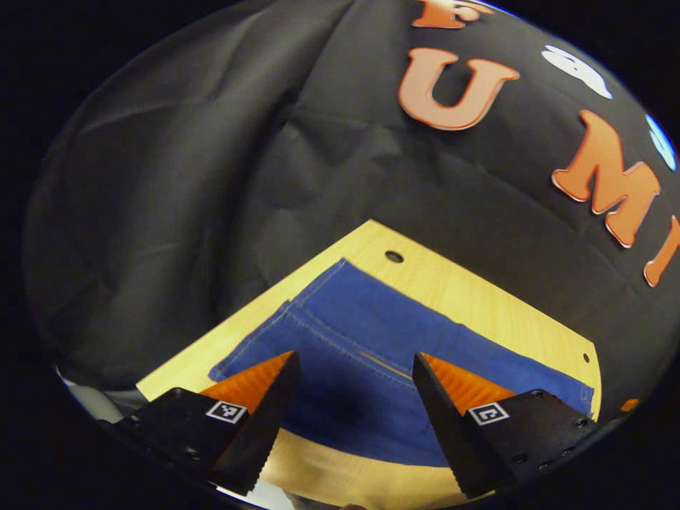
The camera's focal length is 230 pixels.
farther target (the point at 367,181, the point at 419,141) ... The point at 367,181
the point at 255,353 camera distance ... 28.8 cm
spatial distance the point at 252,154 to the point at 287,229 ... 32.8 cm
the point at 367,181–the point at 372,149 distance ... 11.9 cm
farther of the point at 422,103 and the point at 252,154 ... The point at 252,154
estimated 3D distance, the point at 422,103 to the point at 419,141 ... 13.1 cm
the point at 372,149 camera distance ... 59.5 cm
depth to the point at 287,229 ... 80.1 cm
